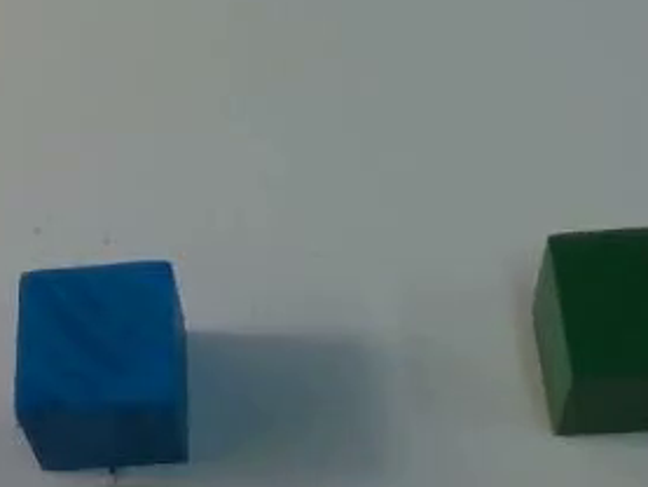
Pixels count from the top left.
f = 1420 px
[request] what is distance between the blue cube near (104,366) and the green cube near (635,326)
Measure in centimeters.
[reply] 16.0 cm
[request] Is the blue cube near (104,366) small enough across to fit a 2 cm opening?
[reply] no
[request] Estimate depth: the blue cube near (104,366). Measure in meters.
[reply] 0.433 m
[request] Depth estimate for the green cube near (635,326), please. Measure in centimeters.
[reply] 42.8 cm
